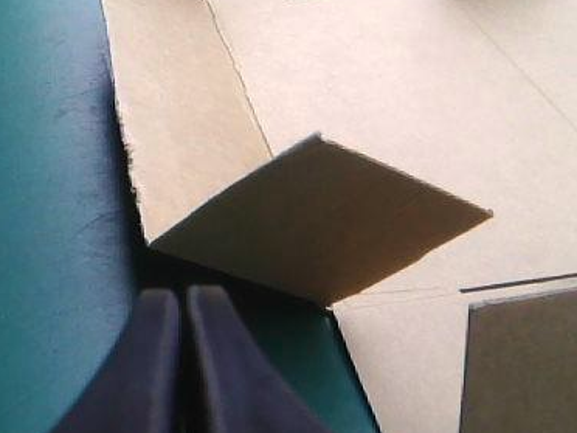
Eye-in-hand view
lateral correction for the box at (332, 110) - right
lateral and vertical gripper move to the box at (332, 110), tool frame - right: 93 mm, down: 69 mm
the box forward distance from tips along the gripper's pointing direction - 325 mm
